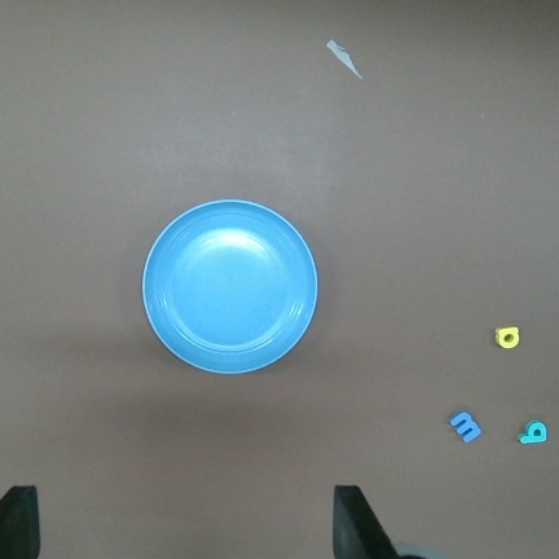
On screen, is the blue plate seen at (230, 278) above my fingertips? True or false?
true

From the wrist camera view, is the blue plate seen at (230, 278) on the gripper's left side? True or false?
false

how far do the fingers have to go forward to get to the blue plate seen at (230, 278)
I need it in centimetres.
42.1

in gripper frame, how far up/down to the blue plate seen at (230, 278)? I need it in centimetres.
up 5.8

